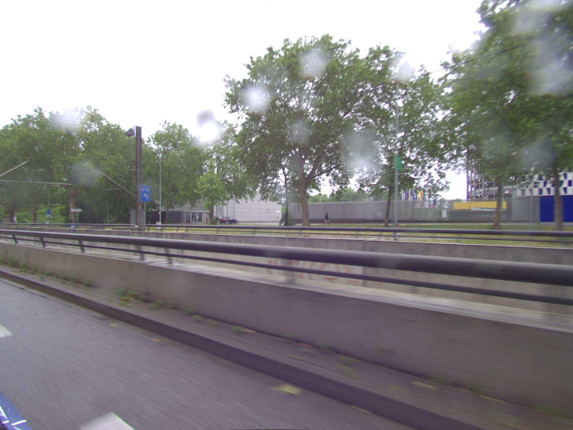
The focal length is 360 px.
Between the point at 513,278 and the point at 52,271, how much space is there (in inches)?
448

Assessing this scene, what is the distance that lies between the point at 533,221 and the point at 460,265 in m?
38.8

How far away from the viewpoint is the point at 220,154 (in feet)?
179

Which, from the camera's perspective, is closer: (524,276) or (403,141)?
(524,276)

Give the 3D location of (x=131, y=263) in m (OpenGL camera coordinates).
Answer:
(-9.30, -2.86, -21.08)

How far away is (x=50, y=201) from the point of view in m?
74.8

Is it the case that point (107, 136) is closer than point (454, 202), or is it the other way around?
point (454, 202)

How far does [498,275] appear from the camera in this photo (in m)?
9.56

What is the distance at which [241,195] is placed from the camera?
55.9 meters

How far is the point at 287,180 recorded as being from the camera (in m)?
45.1

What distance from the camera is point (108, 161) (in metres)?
58.3

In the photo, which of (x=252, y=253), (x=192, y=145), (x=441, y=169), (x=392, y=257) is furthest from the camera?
(x=192, y=145)

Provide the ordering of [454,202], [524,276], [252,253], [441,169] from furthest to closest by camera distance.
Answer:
[454,202]
[441,169]
[252,253]
[524,276]

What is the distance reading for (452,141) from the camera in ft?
120

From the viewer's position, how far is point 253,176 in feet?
147

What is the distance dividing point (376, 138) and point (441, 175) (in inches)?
349

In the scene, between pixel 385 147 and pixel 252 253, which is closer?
pixel 252 253

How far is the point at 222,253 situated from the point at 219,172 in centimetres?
3797

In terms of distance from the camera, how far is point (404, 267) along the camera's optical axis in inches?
435

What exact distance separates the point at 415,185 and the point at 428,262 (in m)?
32.7

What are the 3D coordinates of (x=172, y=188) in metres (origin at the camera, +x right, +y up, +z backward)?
(-20.57, 4.70, -63.62)

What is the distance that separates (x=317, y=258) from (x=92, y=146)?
190 ft

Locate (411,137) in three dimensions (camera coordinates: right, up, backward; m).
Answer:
(13.21, 7.98, -38.39)
